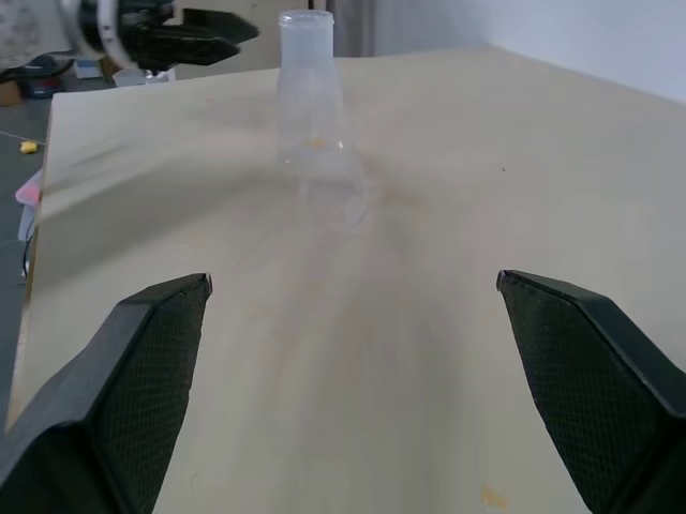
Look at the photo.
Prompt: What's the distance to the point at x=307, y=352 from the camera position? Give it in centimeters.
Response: 23

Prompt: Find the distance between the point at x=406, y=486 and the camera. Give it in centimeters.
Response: 17

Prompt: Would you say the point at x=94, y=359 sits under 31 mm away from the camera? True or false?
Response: false

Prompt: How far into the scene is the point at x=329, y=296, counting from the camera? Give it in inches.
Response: 11

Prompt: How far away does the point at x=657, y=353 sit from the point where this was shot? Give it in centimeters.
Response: 6

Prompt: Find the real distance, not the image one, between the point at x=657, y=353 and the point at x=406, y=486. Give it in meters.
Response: 0.14

